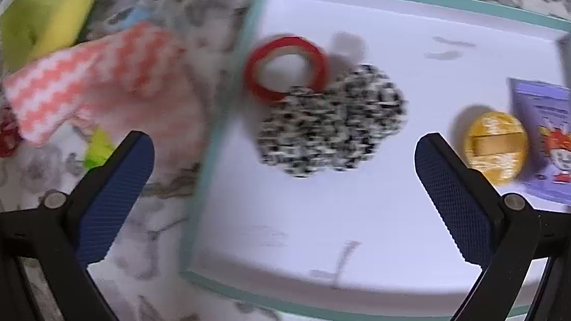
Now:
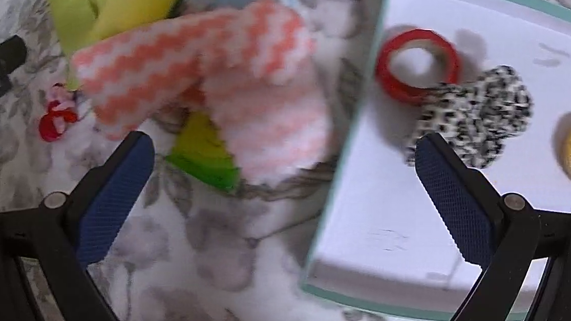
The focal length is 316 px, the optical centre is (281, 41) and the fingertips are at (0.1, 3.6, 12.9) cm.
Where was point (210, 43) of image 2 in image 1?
[91, 65]
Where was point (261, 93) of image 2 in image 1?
[140, 105]
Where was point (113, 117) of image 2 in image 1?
[30, 128]
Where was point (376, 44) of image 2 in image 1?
[245, 55]
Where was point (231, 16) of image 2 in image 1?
[108, 41]
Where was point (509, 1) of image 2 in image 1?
out of view
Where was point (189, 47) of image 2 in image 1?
[79, 69]
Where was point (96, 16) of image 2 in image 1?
[32, 47]
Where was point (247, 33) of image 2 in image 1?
[116, 54]
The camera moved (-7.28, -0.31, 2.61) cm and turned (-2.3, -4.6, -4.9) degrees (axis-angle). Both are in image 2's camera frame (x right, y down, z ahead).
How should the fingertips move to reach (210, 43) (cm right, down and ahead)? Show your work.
Same point in image 1: (91, 65)
Lens distortion: too large to triangulate
Depth by eye ≈ 16.7 cm
Right of the camera = (x − centre x) × depth ÷ focal length = (210 − 281) × 16.7 ÷ 316 = -3.8 cm
Down from the camera = (y − centre y) × depth ÷ focal length = (43 − 41) × 16.7 ÷ 316 = 0.1 cm
Offset = (right, down, depth) − fingertips = (-3.8, 0.1, 16.7) − (0.1, 3.6, 12.9) = (-3.9, -3.5, 3.8) cm
Between the fingers? no
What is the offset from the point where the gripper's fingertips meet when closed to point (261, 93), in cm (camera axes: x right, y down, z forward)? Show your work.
Same point in image 1: (140, 105)
Lens distortion: too large to triangulate
Depth by eye ≈ 18.0 cm
Right of the camera = (x − centre x) × depth ÷ focal length = (261 − 281) × 18.0 ÷ 316 = -1.1 cm
Down from the camera = (y − centre y) × depth ÷ focal length = (93 − 41) × 18.0 ÷ 316 = 3.0 cm
Offset = (right, down, depth) − fingertips = (-1.1, 3.0, 18.0) − (0.1, 3.6, 12.9) = (-1.2, -0.6, 5.1) cm
Between the fingers? no
